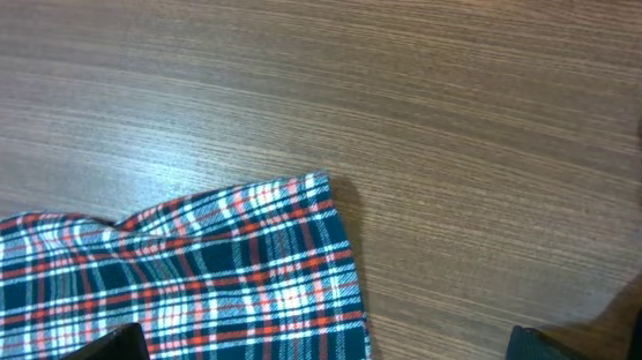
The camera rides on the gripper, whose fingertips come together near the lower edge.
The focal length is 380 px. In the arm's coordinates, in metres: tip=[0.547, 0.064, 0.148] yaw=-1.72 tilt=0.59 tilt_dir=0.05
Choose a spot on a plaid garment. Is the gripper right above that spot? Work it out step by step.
Plaid garment: pixel (222, 267)
Going straight down, the gripper lands at: (367, 293)
Error right in the image ≈ -0.096 m
Error up in the image ≈ 0.016 m
Image right, in the arm's axes = (cos(yaw), sin(yaw)) = (cos(-1.72), sin(-1.72)) = (-0.149, -0.989)
Image up, in the arm's axes = (-sin(yaw), cos(yaw)) = (0.989, -0.149)
Move = error right × image right + error up × image up = -0.096 × (-0.149, -0.989) + 0.016 × (0.989, -0.149) = (0.030, 0.093) m
Target = tip + move = (0.547, 0.064) + (0.030, 0.093) = (0.577, 0.157) m
Distance to move = √(0.030² + 0.093²) = 0.098 m
Lined up (within 0.02 m)? 0.098 ≥ 0.02, so no
